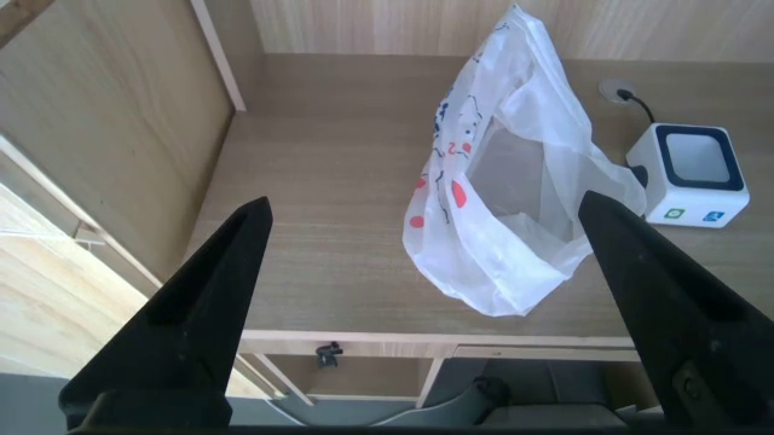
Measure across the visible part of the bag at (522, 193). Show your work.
True size ≈ 22.9 cm
Edge pixels: (441, 103), (582, 259)
Apparent size = √((582 − 441)² + (259 − 103)²) = 210 px
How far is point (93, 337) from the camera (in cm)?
60.8
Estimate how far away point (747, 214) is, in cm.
49.5
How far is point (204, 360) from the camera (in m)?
0.09
